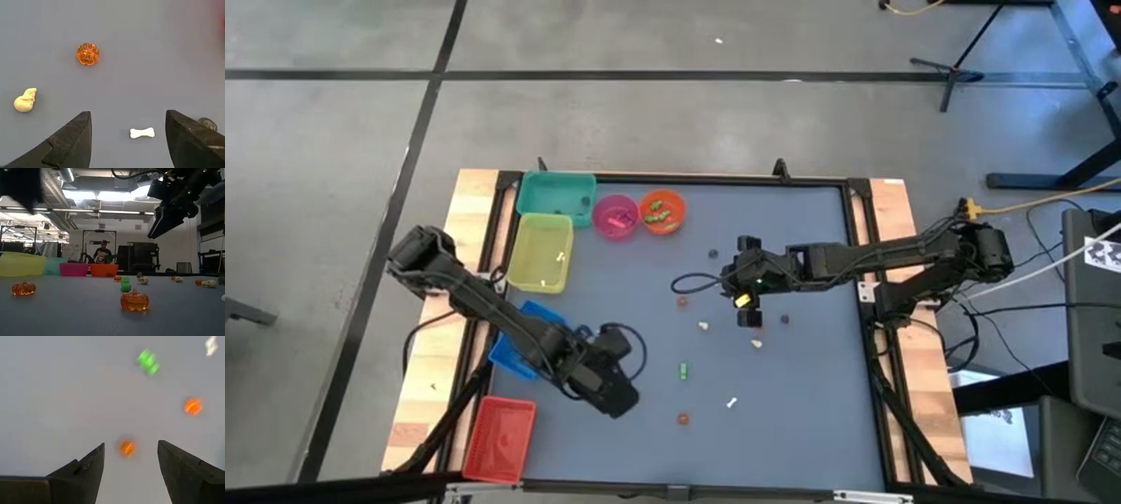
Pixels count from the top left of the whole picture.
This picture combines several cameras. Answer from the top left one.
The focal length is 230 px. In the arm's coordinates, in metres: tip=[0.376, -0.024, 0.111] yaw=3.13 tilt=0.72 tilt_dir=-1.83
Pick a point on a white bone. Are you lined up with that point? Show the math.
White bone: pixel (142, 133)
Going straight down, the gripper lands at: (93, 143)
Gap right in the picture ≈ 0.048 m
Gap up in the picture ≈ 0.011 m
Picture right, in the arm's axes = (cos(yaw), sin(yaw)) = (cos(3.13), sin(3.13)) = (-1.000, 0.012)
Picture up, in the arm's axes = (-sin(yaw), cos(yaw)) = (-0.012, -1.000)
Move = gap right * picture right + gap up * picture up = 0.048 * (-1.000, 0.012) + 0.011 * (-0.012, -1.000) = (-0.048, -0.010) m
Target = tip + move = (0.376, -0.024) + (-0.048, -0.010) = (0.328, -0.034) m
Distance to move = sqrt((-0.048)^2 + (-0.010)^2) = 0.049 m
Lined up (within 0.02 m)? 0.049 >= 0.02, so no
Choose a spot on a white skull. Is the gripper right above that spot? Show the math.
White skull: pixel (25, 101)
Going straight down, the gripper lands at: (93, 143)
Gap right in the picture ≈ -0.063 m
Gap up in the picture ≈ 0.034 m
Picture right, in the arm's axes = (cos(yaw), sin(yaw)) = (cos(3.13), sin(3.13)) = (-1.000, 0.012)
Picture up, in the arm's axes = (-sin(yaw), cos(yaw)) = (-0.012, -1.000)
Move = gap right * picture right + gap up * picture up = -0.063 * (-1.000, 0.012) + 0.034 * (-0.012, -1.000) = (0.063, -0.035) m
Target = tip + move = (0.376, -0.024) + (0.063, -0.035) = (0.439, -0.059) m
Distance to move = sqrt(0.063^2 + (-0.035)^2) = 0.072 m
Lined up (within 0.02 m)? 0.072 >= 0.02, so no
